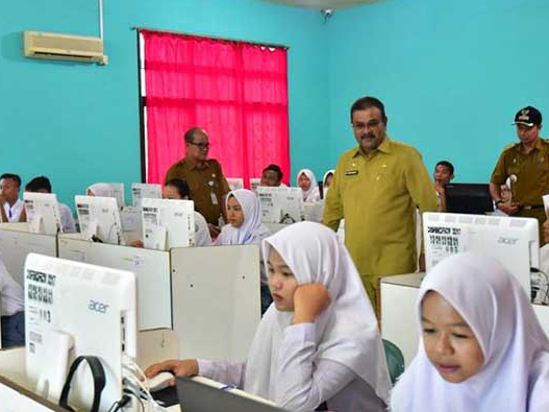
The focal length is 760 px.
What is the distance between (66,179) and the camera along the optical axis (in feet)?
24.3

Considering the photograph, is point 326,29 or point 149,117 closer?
point 149,117

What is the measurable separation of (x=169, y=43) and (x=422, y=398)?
7.04 m

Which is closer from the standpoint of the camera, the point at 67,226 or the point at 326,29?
the point at 67,226

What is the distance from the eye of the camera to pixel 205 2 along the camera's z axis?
835cm

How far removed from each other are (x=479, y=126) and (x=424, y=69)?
1.00 meters

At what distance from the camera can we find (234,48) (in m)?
8.58

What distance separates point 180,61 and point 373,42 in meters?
2.38

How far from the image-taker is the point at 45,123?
7267 mm

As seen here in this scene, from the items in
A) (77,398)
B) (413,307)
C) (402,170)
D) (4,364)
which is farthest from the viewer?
(402,170)

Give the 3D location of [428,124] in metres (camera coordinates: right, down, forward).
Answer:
(1.73, -0.91, 8.43)

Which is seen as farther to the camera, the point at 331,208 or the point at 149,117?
the point at 149,117

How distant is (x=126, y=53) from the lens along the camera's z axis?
308 inches

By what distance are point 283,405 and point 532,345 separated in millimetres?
686

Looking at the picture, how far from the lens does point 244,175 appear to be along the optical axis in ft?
28.3

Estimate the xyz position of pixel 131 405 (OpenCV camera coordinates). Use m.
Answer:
(-0.27, 0.37, 1.44)

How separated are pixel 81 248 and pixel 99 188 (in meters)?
2.65

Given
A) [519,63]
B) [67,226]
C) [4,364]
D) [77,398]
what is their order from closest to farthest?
[77,398] → [4,364] → [67,226] → [519,63]

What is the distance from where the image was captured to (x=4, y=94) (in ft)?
23.0

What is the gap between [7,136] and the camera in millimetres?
7011

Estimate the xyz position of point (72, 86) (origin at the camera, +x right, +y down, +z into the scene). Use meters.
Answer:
(-1.98, -1.17, 7.48)

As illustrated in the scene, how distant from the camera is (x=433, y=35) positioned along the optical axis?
329 inches

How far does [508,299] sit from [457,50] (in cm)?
715
